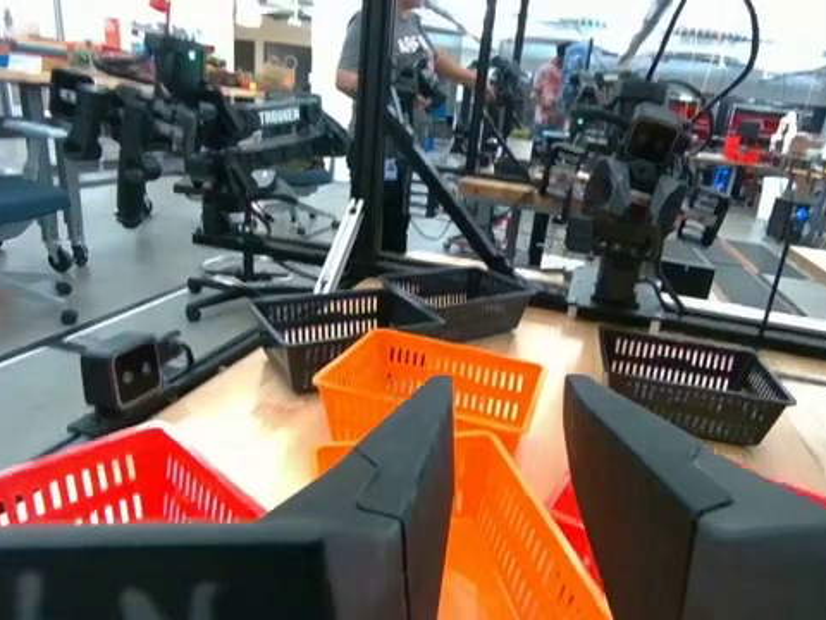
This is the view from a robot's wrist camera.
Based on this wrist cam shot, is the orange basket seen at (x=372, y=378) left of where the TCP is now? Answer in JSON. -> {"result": true}
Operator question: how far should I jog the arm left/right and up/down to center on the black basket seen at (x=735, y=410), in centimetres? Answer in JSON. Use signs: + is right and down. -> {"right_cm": 21.6, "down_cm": 18.7}
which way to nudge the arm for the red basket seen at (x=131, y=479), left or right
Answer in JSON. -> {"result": "left"}
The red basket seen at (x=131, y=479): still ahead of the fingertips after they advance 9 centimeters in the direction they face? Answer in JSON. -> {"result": true}
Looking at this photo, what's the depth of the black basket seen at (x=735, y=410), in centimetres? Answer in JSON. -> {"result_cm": 46.2}
